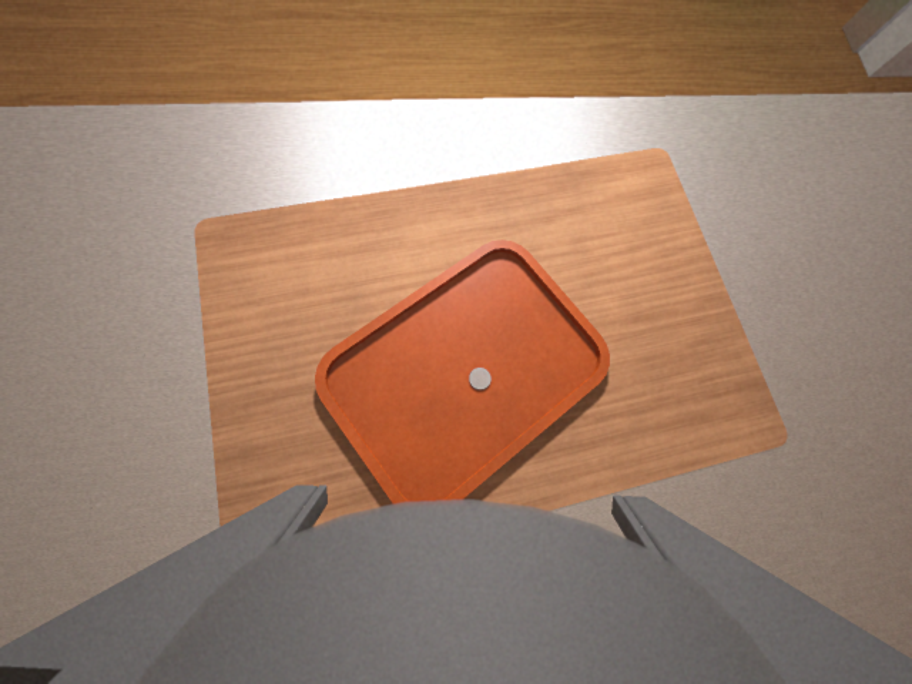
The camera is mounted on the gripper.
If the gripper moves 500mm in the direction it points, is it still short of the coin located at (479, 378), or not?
No.
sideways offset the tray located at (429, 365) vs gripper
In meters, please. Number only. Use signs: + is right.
-0.034
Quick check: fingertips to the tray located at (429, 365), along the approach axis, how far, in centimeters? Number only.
21.8
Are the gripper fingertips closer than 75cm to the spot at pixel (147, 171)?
Yes.
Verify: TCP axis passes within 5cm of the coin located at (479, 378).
Yes.
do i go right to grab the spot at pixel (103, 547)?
No.
